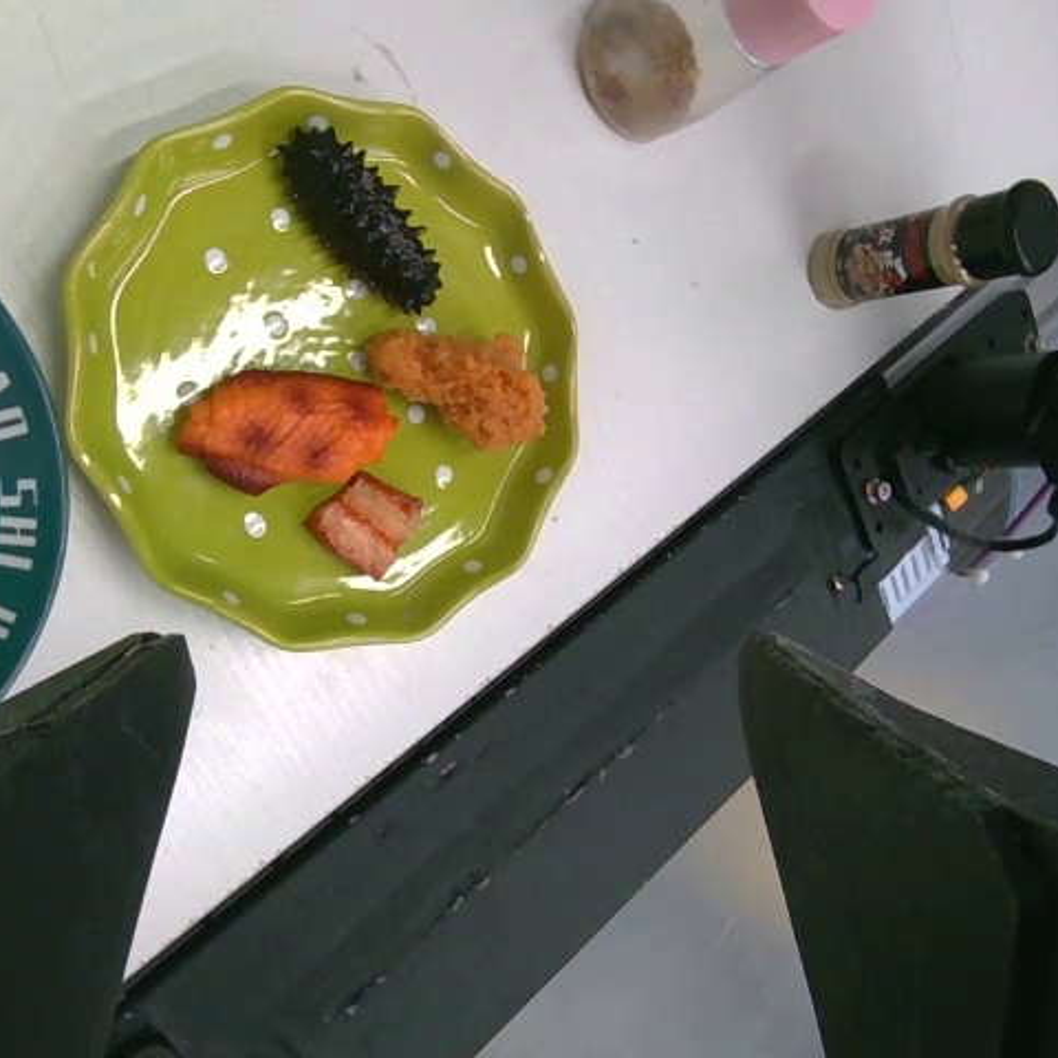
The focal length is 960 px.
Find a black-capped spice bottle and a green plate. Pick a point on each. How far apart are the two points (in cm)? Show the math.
Black-capped spice bottle: pixel (984, 236), depth ≈ 41.0 cm
Green plate: pixel (212, 296), depth ≈ 32.6 cm
Gap across the image ≈ 31.3 cm
Depth gap = 41.0 - 32.6 = 8.4 cm
Distance = √(gap across the image² + depth gap²) = √(31.3² + 8.4²) = 32.4 cm
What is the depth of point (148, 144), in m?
0.298
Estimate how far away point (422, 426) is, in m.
0.368
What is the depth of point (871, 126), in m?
0.508
